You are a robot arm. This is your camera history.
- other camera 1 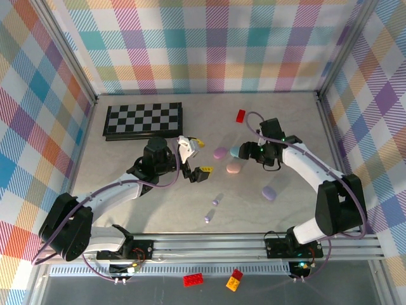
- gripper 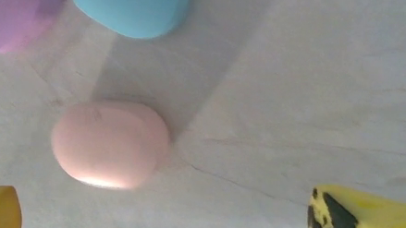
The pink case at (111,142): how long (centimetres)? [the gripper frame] 6.2 cm
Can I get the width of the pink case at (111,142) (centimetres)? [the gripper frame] 4.2 cm
